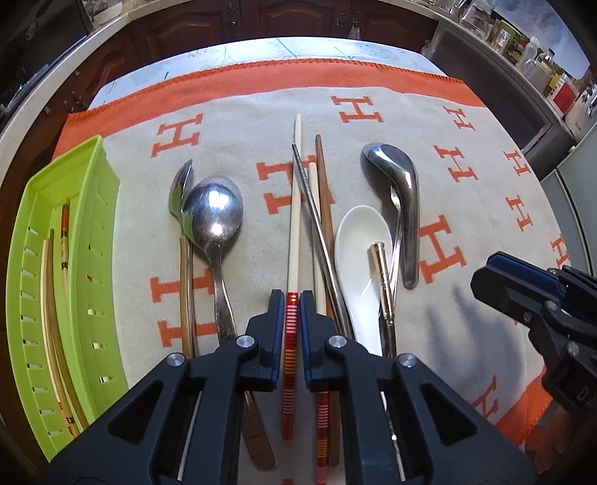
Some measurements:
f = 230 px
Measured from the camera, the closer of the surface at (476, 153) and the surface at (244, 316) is the surface at (244, 316).
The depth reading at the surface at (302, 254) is 14 centimetres.
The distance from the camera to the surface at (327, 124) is 19 centimetres.
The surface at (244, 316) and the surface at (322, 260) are 6 centimetres apart.
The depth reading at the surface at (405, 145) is 19 centimetres.
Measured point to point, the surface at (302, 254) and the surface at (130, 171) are 16 centimetres apart.
